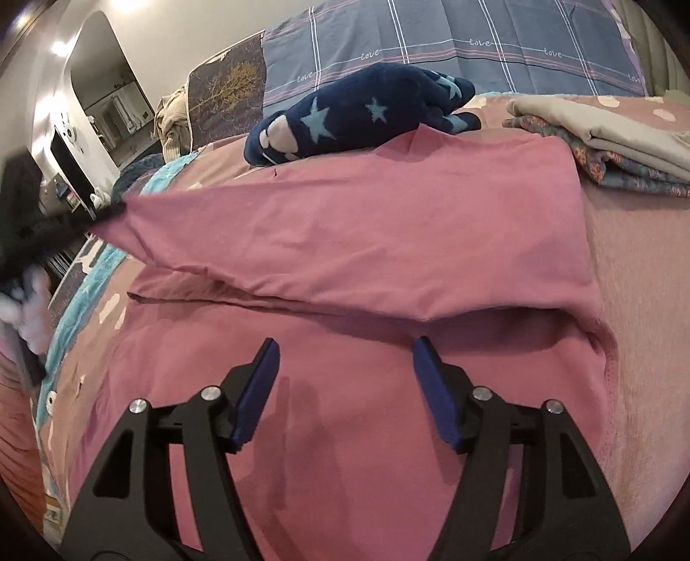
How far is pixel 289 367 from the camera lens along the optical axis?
125mm

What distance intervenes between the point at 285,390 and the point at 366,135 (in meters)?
0.25

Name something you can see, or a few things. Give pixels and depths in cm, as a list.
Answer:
- pink garment [345,242]: 17.0 cm

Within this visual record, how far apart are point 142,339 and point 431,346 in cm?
23.3

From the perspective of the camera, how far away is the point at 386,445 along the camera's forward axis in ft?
0.28

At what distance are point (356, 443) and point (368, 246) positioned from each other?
0.363ft

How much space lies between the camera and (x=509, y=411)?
6.5 centimetres

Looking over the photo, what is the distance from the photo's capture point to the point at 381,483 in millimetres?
76

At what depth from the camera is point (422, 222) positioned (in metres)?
0.16

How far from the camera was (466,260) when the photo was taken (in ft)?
0.42

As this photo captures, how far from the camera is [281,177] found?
286 mm

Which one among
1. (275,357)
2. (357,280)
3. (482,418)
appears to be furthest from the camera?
(357,280)

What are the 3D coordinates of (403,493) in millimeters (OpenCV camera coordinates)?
(21, 80, 70)

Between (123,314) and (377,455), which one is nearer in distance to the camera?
(377,455)

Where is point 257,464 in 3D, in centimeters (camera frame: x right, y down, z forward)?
(-4.0, 8.7, 9.3)

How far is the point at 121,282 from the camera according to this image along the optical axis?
14.53 inches

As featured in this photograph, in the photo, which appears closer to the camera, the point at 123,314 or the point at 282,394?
the point at 282,394

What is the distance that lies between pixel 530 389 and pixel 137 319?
319 mm
